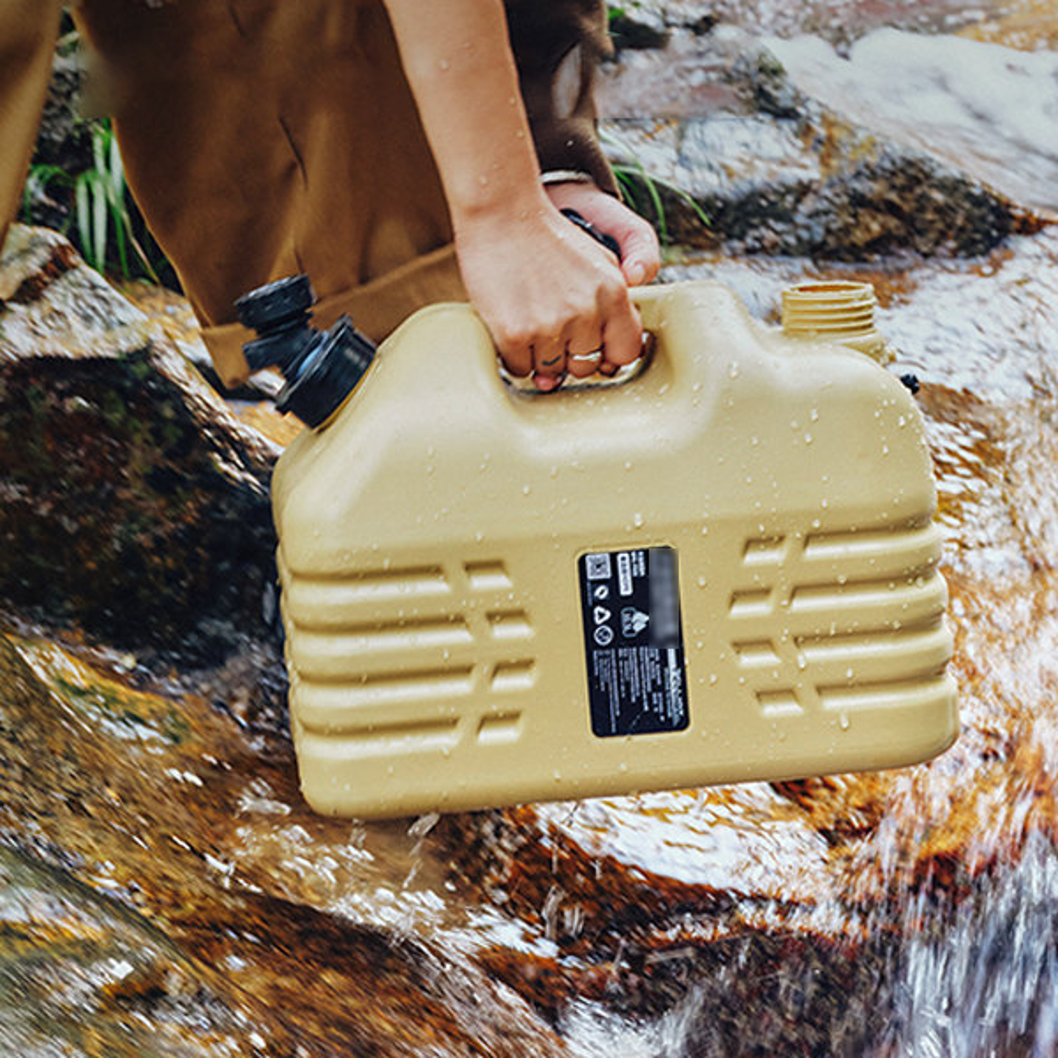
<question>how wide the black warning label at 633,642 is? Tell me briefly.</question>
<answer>0.054 meters or so.</answer>
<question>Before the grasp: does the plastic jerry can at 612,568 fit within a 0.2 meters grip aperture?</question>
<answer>nope</answer>
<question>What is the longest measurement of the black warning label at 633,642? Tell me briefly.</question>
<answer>About 0.101 meters.</answer>
